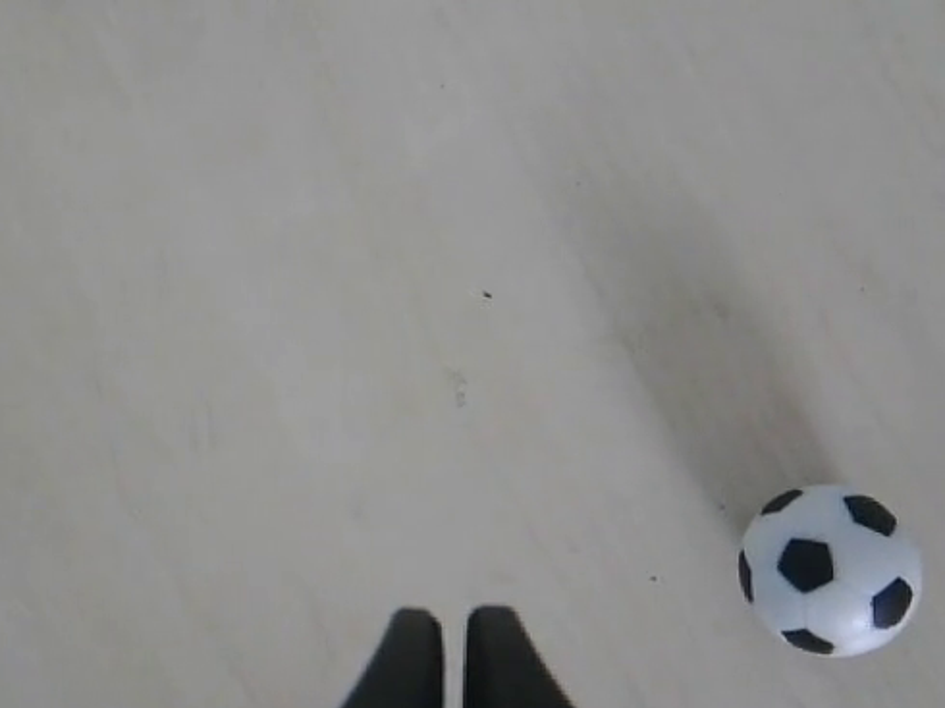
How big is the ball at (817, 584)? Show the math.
True span ≈ 3.2 cm
Edges: (772, 629), (890, 512)
Span in pixels = √((890 − 772)² + (629 − 512)²) = 166 px
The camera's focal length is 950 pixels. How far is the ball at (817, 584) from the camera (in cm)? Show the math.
Distance from the camera = focal length × true span / span in pixels = 950 × 3.2 / 166 = 18.3 cm
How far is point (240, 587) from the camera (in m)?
0.24
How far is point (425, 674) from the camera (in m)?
0.10
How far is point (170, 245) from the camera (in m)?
0.25
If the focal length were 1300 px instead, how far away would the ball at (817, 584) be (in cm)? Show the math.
Distance from the camera = focal length × true span / span in pixels = 1300 × 3.2 / 166 = 25.1 cm
